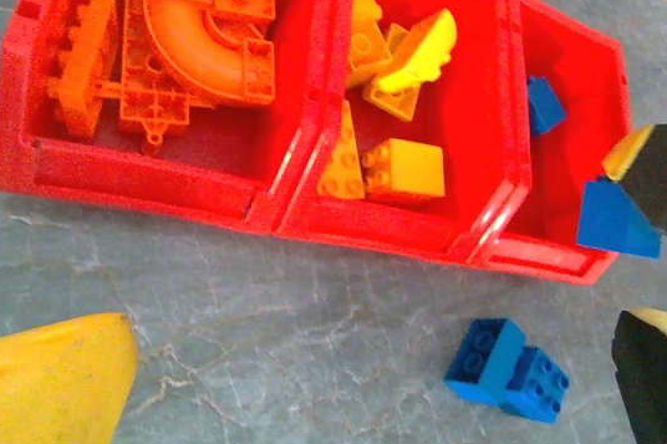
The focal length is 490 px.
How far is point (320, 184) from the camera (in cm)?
28.2
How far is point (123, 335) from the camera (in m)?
0.09
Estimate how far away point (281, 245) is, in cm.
27.8
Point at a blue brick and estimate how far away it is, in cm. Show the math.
Position in the image: (546, 110)
Endpoints: (544, 77), (549, 131)
Size in pixels = √((549 - 544)² + (131 - 77)²) = 54 px
True size ≈ 4.3 cm
Depth = focal length × true size / size in pixels = 490 × 4.3 / 54 = 39.0 cm
